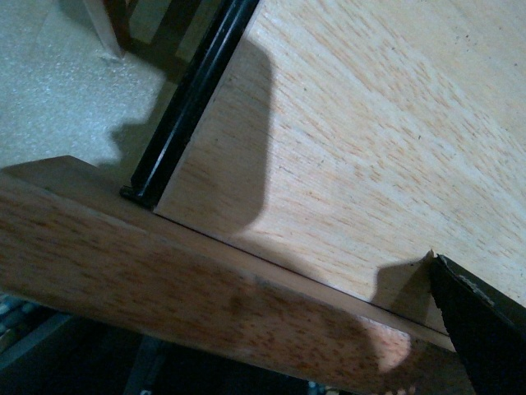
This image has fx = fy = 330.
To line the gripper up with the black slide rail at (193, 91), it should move 2.4 cm left and 5.4 cm up.
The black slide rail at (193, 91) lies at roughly 7.2 cm from the camera.
